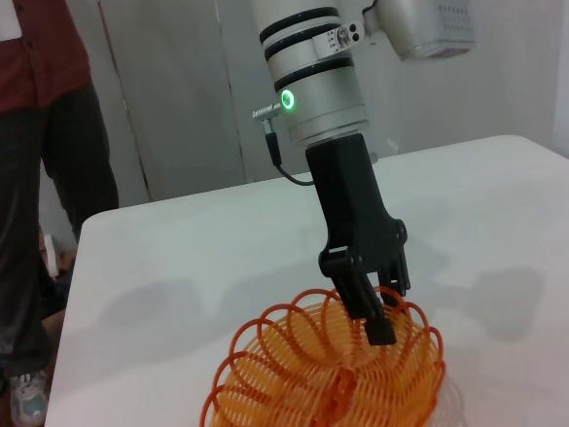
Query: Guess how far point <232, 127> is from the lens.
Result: Looks like 1.833 m.
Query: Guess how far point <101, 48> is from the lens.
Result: Looks like 1.684 m.
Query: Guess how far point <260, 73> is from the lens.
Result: Looks like 1.753 m.
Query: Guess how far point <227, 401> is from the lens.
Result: Looks like 0.383 m.
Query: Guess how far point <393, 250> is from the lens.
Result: Looks like 0.364 m.
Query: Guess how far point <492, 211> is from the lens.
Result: Looks like 0.638 m.
